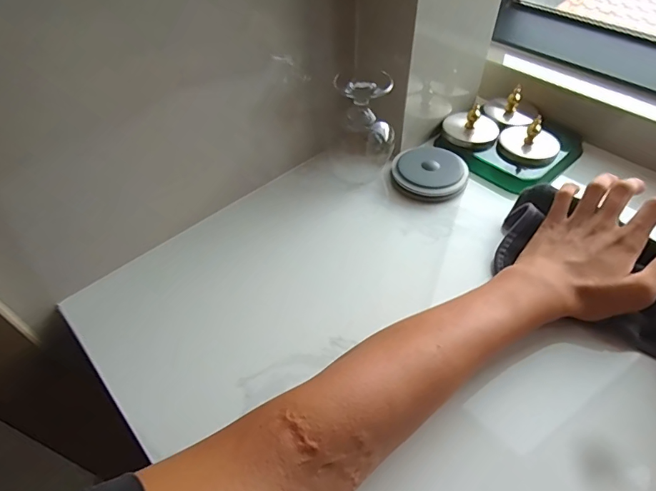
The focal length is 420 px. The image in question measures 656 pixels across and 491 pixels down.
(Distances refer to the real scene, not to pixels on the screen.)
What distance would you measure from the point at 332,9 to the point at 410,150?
0.18 meters

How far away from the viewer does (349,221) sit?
0.48 meters

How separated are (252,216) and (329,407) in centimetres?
28.9

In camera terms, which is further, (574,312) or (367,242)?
(367,242)

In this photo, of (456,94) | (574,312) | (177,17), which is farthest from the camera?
(456,94)

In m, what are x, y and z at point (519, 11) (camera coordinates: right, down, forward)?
(0.284, -0.348, 0.622)

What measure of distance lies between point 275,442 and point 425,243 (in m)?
0.28

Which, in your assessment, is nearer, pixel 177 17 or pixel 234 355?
pixel 177 17

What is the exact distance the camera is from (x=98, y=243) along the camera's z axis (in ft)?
1.37

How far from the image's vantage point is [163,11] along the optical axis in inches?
14.85

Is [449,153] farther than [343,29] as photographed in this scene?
Yes

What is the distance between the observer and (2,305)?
0.40 meters

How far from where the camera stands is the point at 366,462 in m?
0.26

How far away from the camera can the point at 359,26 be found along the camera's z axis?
450mm

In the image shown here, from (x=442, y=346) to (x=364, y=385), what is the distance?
0.07 m

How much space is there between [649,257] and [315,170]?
1.134 ft

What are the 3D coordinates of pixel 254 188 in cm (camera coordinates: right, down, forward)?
(-8.9, -6.8, 50.5)

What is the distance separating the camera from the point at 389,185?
1.630ft

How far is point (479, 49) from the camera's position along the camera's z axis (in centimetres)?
53.3

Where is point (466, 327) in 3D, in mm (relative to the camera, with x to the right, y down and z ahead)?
(101, 60, 307)

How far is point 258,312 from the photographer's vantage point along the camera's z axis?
477 millimetres

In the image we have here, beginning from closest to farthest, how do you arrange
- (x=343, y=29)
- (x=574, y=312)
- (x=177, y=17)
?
(x=574, y=312) < (x=177, y=17) < (x=343, y=29)

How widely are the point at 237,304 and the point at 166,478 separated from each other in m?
0.26
